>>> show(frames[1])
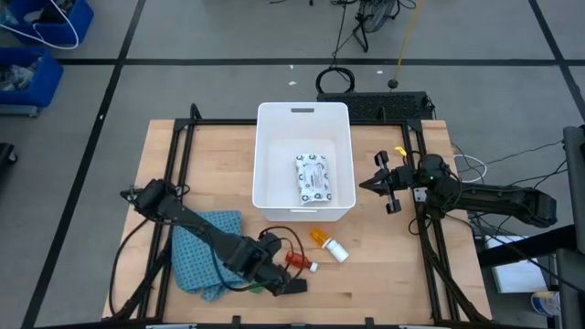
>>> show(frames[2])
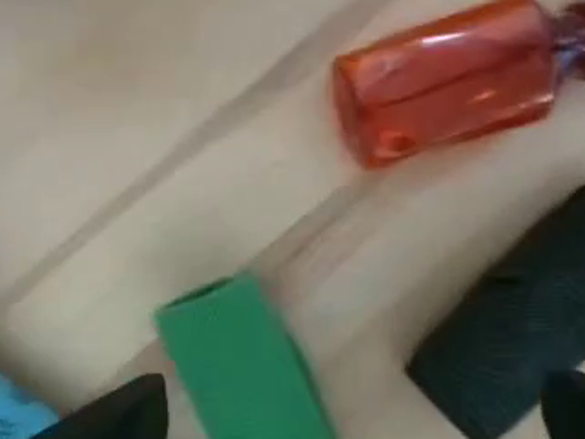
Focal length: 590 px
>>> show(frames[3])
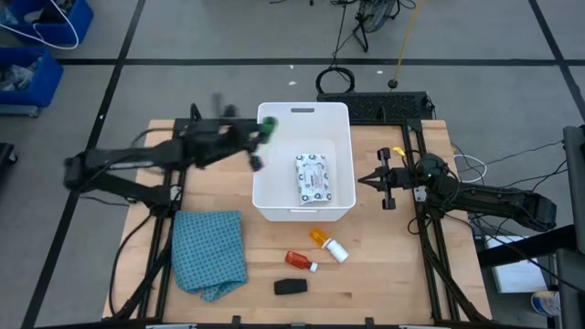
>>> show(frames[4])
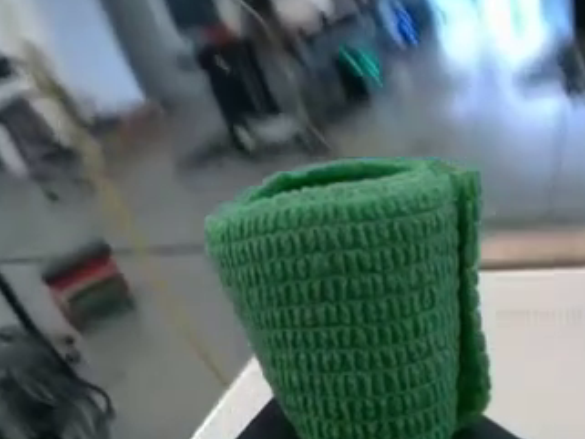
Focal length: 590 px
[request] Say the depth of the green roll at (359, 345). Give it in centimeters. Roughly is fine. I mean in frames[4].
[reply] around 7 cm
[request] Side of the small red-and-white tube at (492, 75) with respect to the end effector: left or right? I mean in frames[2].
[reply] right
